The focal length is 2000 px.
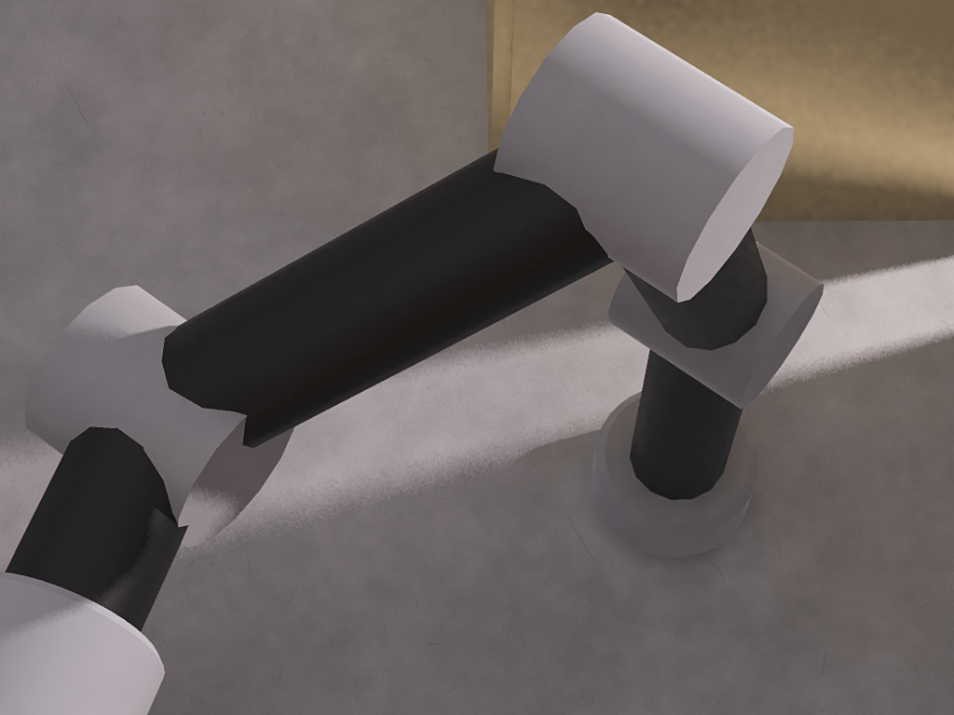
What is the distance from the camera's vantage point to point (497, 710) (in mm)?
854

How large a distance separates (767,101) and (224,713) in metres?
0.35

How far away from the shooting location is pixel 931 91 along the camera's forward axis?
2.820 ft

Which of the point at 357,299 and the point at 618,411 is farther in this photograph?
the point at 618,411

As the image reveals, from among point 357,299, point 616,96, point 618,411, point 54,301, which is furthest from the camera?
point 54,301

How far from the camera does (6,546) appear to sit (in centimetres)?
88.5

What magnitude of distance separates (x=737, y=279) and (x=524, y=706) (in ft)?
0.96

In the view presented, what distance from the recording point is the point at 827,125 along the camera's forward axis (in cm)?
88.3

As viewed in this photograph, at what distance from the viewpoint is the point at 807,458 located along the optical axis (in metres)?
0.91

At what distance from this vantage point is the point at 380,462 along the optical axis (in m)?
0.90

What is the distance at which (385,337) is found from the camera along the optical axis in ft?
1.79

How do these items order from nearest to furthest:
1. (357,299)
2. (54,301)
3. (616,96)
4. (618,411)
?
(616,96) < (357,299) < (618,411) < (54,301)

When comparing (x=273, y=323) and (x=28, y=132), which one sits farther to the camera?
(x=28, y=132)

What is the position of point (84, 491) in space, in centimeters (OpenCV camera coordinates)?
(-11.0, 3.7, 55.7)

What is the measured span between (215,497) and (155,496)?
0.03 meters

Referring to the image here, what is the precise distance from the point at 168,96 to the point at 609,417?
0.28m

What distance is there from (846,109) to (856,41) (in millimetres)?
52

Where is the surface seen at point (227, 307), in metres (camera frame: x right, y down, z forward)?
(-0.071, -0.014, 0.567)

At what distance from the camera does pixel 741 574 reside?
88.1 cm

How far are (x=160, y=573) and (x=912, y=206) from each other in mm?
503

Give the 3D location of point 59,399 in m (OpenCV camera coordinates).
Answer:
(-0.120, 0.012, 0.574)

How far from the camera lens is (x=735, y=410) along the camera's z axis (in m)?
0.79

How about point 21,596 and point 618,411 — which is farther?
point 618,411
